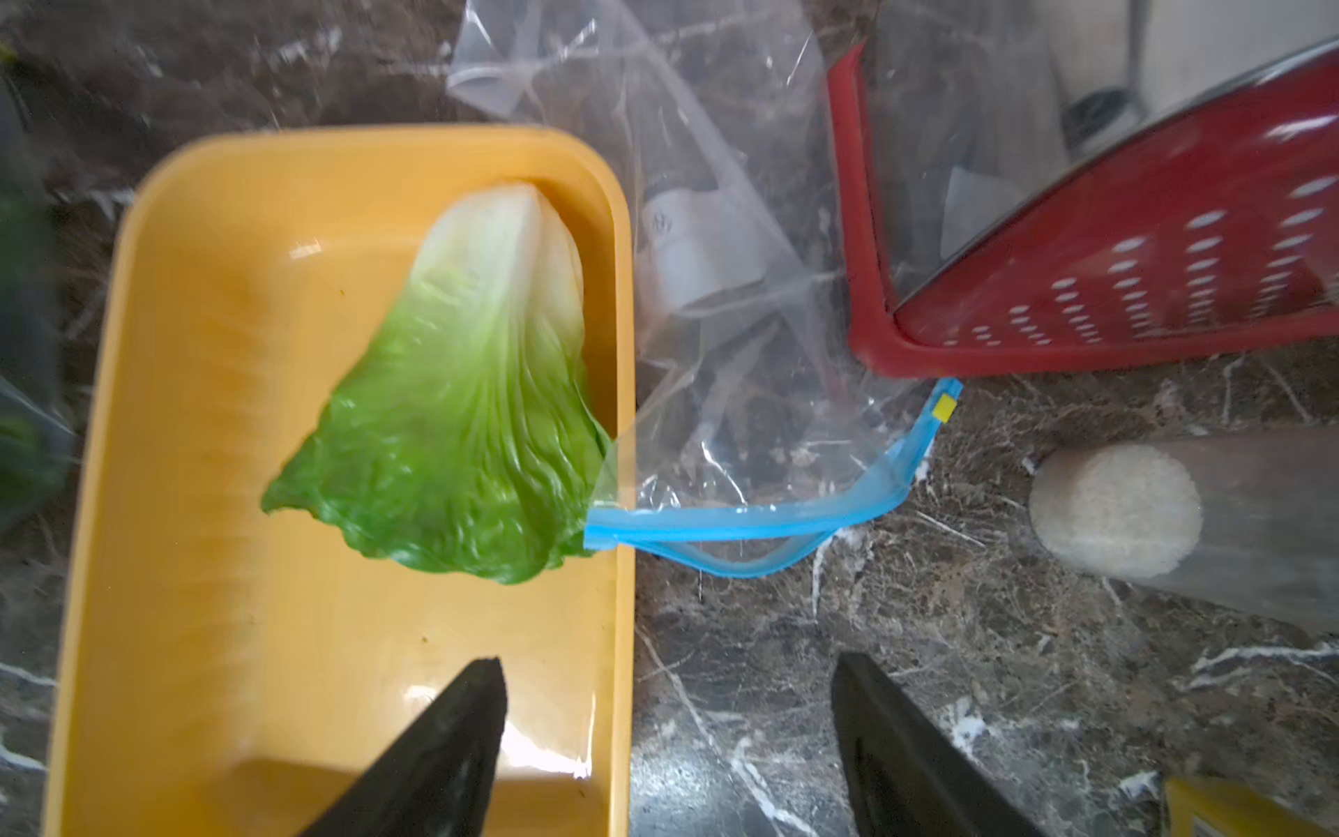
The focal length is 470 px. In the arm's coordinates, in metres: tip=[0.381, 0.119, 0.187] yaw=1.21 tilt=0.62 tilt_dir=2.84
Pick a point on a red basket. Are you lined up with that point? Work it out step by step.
Red basket: at (1174, 257)
Spot straight below the gripper: (682, 560)
Gap right in the image ≈ 0.152 m
Gap up in the image ≈ 0.103 m
Image right, in the arm's axes = (cos(yaw), sin(yaw)) = (cos(1.21), sin(1.21)) = (0.353, 0.936)
Image up, in the arm's axes = (-sin(yaw), cos(yaw)) = (-0.936, 0.353)
Move = gap right × image right + gap up × image up = 0.152 × (0.353, 0.936) + 0.103 × (-0.936, 0.353) = (-0.043, 0.179) m
New position = tip + move = (0.381, 0.119) + (-0.043, 0.179) = (0.338, 0.298) m
Distance to move = √((-0.043)² + 0.179²) = 0.184 m
Lined up (within 0.02 m)? 0.184 ≥ 0.02, so no
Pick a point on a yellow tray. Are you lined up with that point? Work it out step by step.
Yellow tray: at (258, 652)
Spot straight below the gripper: (682, 560)
Gap right in the image ≈ -0.241 m
Gap up in the image ≈ -0.050 m
Image right, in the arm's axes = (cos(yaw), sin(yaw)) = (cos(1.21), sin(1.21)) = (0.353, 0.936)
Image up, in the arm's axes = (-sin(yaw), cos(yaw)) = (-0.936, 0.353)
Move = gap right × image right + gap up × image up = -0.241 × (0.353, 0.936) + (-0.050) × (-0.936, 0.353) = (-0.038, -0.243) m
New position = tip + move = (0.381, 0.119) + (-0.038, -0.243) = (0.343, -0.124) m
Distance to move = √((-0.038)² + (-0.243)²) = 0.246 m
Lined up (within 0.02 m)? 0.246 ≥ 0.02, so no
